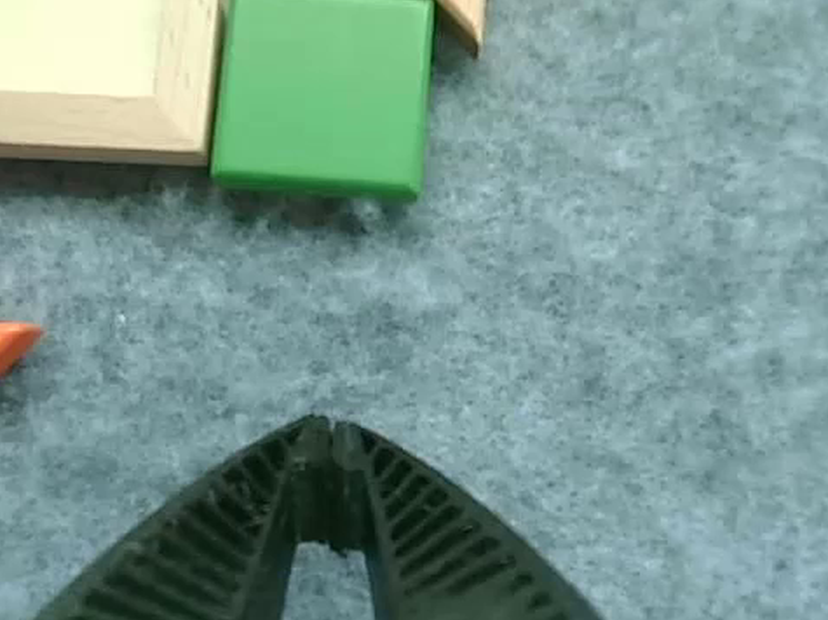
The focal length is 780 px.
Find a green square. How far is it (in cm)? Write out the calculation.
Position in the image: (325, 89)
Opposite edges: (219, 84), (427, 100)
Size in the image = √((427 - 219)² + (100 - 84)²) = 209 px
Real size ≈ 3.5 cm
Depth = focal length × real size / size in the image = 780 × 3.5 / 209 = 13.1 cm
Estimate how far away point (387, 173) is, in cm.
13.0
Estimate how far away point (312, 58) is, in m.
0.133
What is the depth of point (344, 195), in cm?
13.3
